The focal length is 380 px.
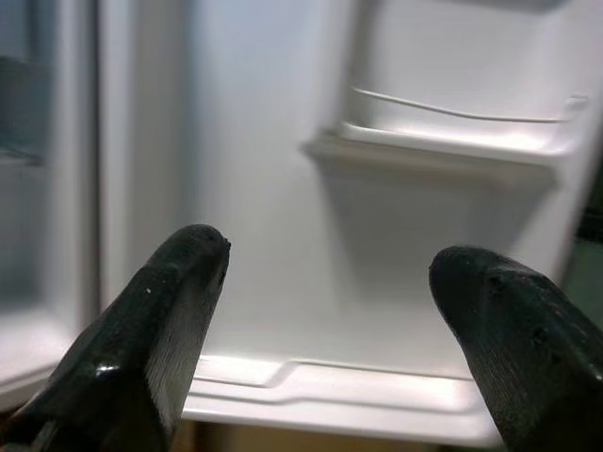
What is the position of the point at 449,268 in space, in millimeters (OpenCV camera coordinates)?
(36, 12, 95)

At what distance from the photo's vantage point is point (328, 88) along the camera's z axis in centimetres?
29.8

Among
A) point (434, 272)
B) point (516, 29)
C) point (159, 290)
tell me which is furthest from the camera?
point (516, 29)

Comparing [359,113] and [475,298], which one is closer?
[475,298]

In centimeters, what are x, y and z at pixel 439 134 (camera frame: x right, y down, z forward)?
(11.0, -7.1, 30.8)

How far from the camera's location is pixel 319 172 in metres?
0.331

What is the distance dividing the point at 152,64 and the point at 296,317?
0.255m

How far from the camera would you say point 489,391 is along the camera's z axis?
7.9 cm

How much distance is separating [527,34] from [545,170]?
0.109m

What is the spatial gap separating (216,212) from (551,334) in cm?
31.6

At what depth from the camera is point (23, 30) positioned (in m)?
0.370

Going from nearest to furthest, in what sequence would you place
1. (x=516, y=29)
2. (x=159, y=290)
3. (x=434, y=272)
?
1. (x=159, y=290)
2. (x=434, y=272)
3. (x=516, y=29)

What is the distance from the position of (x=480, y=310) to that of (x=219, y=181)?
293mm

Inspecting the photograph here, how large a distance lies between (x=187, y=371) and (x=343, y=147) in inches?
9.16

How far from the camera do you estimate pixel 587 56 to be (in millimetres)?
270

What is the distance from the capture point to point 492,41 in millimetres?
297

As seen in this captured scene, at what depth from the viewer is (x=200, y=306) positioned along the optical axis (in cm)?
8.1

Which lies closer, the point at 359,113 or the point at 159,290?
the point at 159,290

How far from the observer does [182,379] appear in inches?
2.89

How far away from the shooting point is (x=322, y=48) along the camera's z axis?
0.995 ft

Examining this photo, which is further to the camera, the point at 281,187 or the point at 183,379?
the point at 281,187

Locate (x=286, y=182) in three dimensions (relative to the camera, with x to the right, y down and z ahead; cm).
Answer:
(-1.4, -3.5, 33.8)
